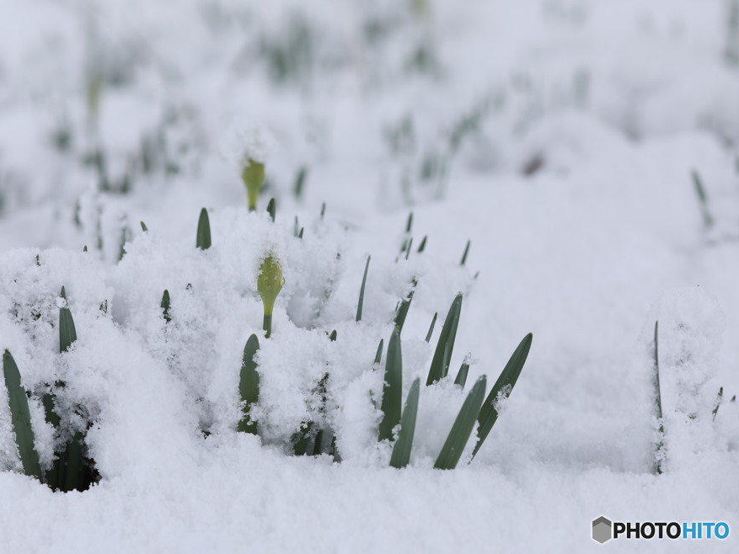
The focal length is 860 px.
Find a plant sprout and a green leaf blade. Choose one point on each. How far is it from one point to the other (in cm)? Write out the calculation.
Plant sprout: at (269, 289), depth ~ 40.3 cm
Green leaf blade: at (21, 417), depth ~ 40.7 cm
Gap in the image plane ~ 13.3 cm
Depth gap = 40.7 - 40.3 = 0.4 cm
Distance = sqrt(gap in the image plane**2 + depth gap**2) = sqrt(13.3**2 + 0.4**2) = 13.3 cm
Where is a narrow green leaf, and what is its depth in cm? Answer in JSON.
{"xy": [659, 410], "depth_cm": 42.7}
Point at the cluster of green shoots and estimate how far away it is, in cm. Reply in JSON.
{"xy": [249, 379], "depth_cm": 42.0}
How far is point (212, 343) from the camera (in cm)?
46.2
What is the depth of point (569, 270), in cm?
69.2
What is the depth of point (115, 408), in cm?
42.9
